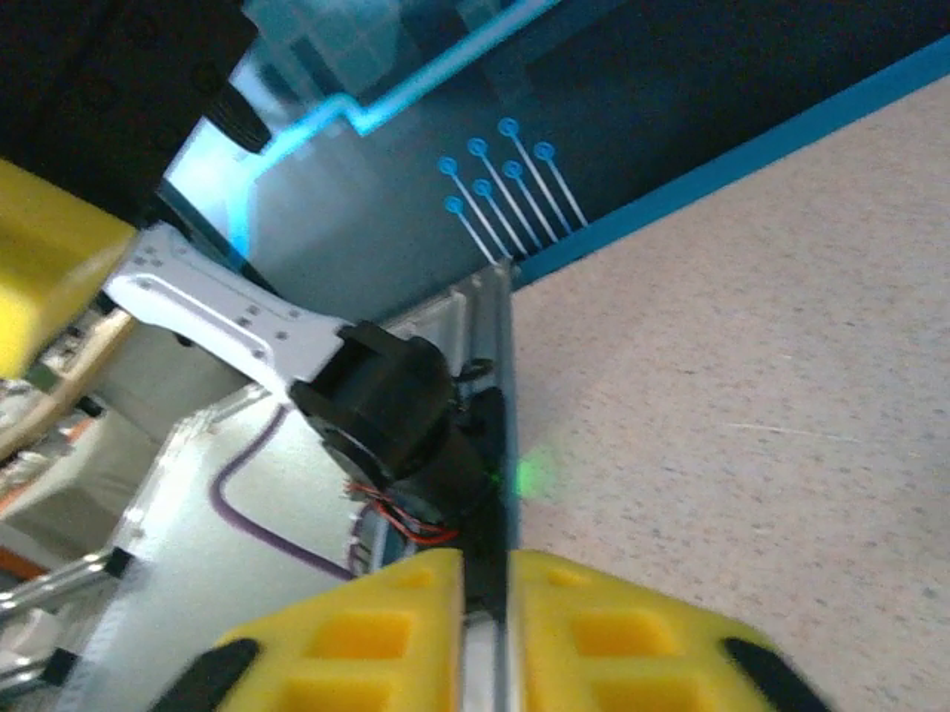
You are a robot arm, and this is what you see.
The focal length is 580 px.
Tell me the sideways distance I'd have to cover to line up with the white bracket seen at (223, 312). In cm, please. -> Left: 15.8 cm
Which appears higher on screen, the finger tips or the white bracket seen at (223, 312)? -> The white bracket seen at (223, 312)
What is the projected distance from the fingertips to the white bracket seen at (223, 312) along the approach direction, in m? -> 0.262 m
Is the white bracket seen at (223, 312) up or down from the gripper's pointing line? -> Down
